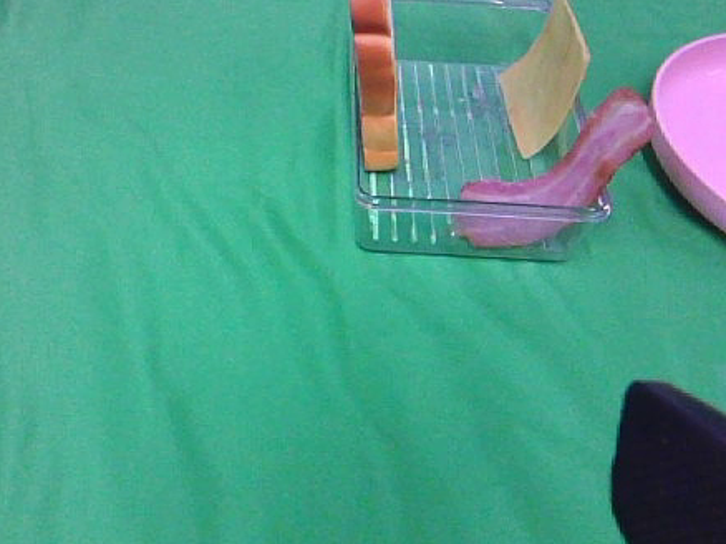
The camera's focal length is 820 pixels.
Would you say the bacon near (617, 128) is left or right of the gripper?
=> right
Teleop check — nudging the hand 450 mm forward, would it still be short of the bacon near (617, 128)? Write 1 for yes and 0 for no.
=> 0
